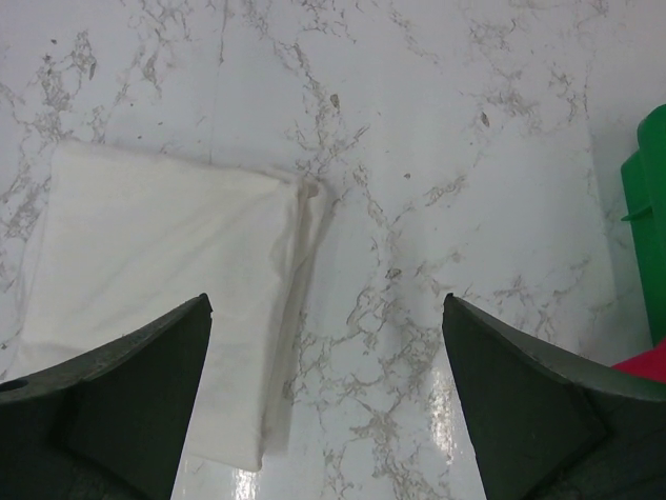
How much distance separates the camera from the point at (417, 241)?
=> 32.5cm.
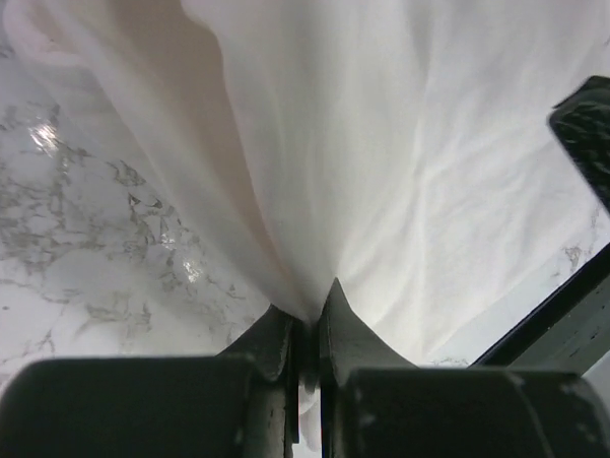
How much distance separates the camera from the point at (83, 346)?
=> 17.5cm.
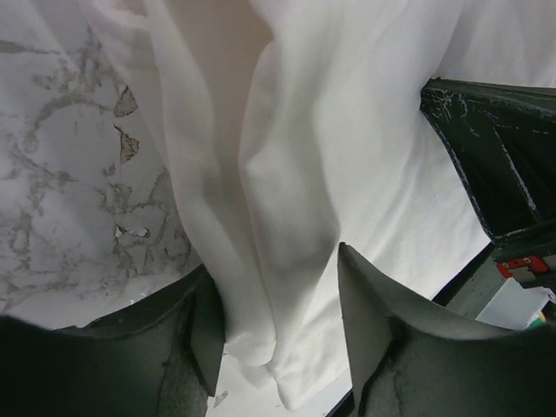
How much distance separates the camera from the point at (272, 157)?
=> 11.2cm.
